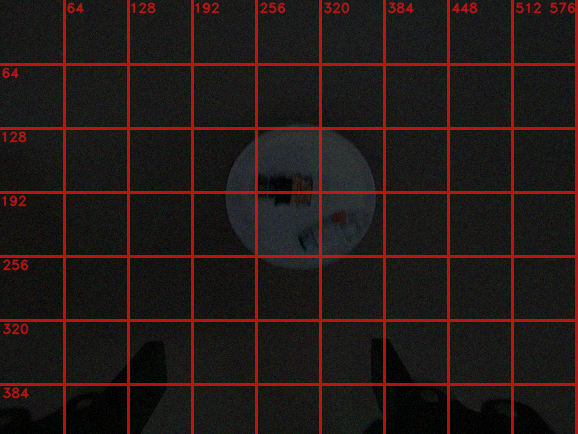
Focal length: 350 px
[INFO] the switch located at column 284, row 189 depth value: 42.9 cm
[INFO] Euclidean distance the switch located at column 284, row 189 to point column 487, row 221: 27.2 cm
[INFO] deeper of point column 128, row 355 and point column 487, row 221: point column 128, row 355
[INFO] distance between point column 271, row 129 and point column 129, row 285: 30.4 cm
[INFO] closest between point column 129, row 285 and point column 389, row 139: point column 389, row 139
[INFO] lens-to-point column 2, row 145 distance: 43.5 cm
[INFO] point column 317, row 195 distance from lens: 45.0 cm
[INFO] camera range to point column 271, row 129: 42.3 cm
